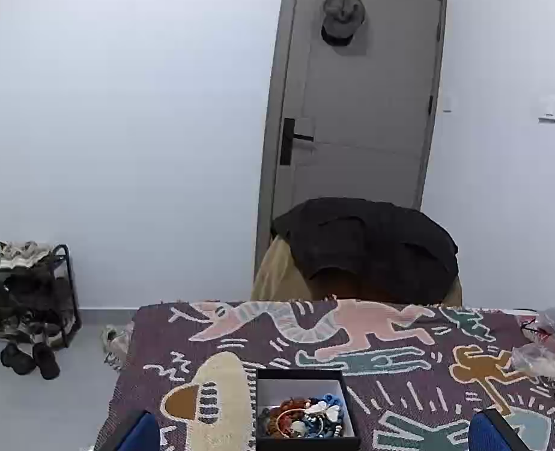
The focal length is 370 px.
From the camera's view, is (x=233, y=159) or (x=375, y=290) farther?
(x=233, y=159)

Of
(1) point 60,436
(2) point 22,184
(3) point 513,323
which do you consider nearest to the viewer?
(3) point 513,323

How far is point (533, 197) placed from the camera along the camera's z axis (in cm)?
112.8

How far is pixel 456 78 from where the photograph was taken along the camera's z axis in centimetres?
164.5

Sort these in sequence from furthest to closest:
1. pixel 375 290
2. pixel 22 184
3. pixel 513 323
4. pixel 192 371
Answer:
1. pixel 22 184
2. pixel 375 290
3. pixel 513 323
4. pixel 192 371

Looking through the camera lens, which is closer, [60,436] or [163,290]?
[60,436]

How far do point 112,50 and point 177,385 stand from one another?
172.0cm

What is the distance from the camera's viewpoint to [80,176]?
169.9 cm

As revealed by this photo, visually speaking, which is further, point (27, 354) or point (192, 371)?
point (27, 354)

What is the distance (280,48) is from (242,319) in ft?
4.86

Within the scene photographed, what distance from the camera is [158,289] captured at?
1.92 metres

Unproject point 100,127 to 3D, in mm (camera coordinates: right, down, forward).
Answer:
(-878, -526, 1657)

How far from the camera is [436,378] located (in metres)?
0.49

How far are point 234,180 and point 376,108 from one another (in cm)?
81.7

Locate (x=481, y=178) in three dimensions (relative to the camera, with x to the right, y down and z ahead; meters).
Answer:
(0.884, -0.245, 1.456)

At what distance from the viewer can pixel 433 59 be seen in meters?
1.78

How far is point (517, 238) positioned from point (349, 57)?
1.18 metres

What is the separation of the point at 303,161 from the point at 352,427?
160.9 centimetres

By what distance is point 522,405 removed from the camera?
1.379 ft

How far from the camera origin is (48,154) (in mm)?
1635

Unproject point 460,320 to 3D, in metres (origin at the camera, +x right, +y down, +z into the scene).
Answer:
(0.373, 0.184, 0.669)

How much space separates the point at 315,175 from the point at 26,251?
5.016 ft

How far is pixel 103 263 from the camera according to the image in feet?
6.01
